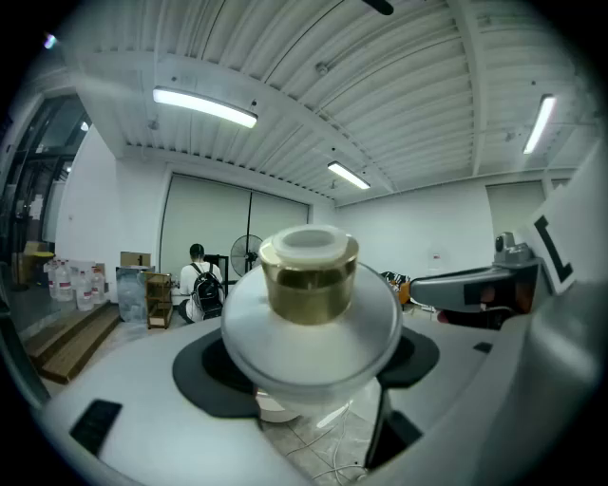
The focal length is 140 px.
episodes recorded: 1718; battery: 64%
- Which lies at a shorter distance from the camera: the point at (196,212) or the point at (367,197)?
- The point at (196,212)
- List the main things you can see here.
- gold-banded object, gripper, person, backpack, fan, plastic bottles, cardboard box, robot arm, ceiling lights
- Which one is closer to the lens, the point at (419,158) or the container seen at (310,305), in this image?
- The container seen at (310,305)
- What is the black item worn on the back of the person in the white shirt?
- It is a backpack.
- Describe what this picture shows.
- A wide-angle view from a gripper shows a pale rounded object with a gold band held up close, in a white room with ceiling lights, a person in the background and a robot arm to the right.
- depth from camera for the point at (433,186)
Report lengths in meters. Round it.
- About 2.4 metres
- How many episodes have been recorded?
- 1718 episodes
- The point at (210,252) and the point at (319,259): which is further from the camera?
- The point at (210,252)
